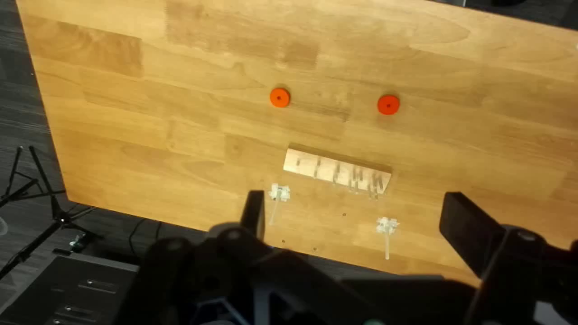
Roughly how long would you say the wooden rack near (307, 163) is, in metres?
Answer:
Looks like 0.215 m.
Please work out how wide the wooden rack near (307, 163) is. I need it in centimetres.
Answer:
I'd estimate 5.0 cm.
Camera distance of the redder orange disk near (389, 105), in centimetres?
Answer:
Its depth is about 59.4 cm.
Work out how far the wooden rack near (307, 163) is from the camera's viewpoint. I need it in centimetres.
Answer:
It's about 67.8 cm away.
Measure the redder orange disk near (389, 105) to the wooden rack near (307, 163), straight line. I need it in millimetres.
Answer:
~195 mm
